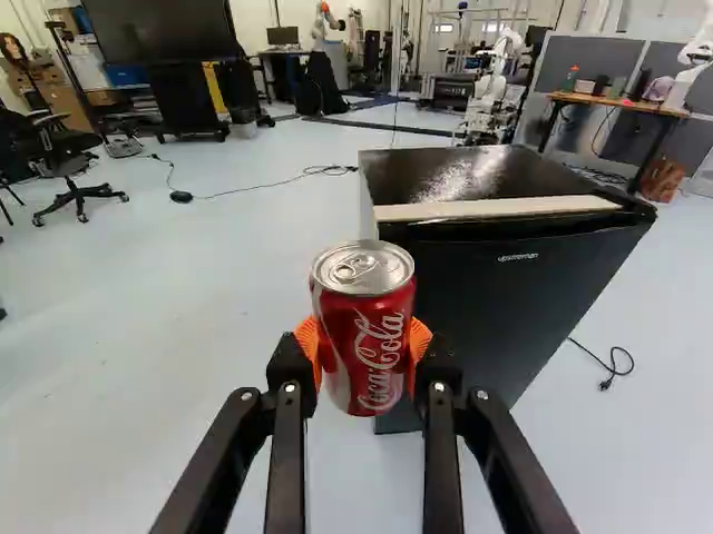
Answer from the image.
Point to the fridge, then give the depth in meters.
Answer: column 524, row 294, 0.5 m
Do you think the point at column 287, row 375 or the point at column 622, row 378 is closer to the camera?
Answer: The point at column 287, row 375.
